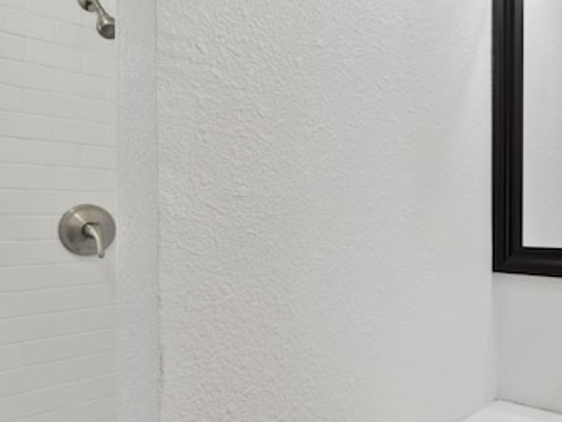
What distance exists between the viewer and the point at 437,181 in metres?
1.02

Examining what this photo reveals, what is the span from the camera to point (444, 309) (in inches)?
40.6

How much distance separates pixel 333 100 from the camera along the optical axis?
822 mm

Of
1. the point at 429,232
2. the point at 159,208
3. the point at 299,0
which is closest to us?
the point at 159,208

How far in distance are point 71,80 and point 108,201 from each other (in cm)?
40

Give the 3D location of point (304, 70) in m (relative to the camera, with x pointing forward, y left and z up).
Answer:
(0.78, -0.04, 0.21)

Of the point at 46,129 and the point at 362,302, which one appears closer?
the point at 362,302

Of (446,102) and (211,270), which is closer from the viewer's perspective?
(211,270)

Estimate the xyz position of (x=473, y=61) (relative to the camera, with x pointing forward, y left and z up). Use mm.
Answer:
(1111, -442, 344)

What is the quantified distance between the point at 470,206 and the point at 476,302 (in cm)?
23

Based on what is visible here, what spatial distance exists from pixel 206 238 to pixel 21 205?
1.24 meters

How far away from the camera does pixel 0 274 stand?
5.55 ft

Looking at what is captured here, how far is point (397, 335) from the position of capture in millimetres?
926

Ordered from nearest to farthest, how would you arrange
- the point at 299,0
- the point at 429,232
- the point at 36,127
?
the point at 299,0 → the point at 429,232 → the point at 36,127

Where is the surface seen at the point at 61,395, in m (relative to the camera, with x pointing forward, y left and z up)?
(1.78, 0.68, -0.59)

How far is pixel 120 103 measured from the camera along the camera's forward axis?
2.31ft

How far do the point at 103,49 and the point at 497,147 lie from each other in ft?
4.46

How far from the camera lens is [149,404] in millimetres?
652

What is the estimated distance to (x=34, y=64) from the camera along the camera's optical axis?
5.75 feet

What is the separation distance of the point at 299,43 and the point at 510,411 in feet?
3.04

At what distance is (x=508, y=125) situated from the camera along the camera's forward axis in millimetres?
1140

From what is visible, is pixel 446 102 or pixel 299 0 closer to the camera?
pixel 299 0

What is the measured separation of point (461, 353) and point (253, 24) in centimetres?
80
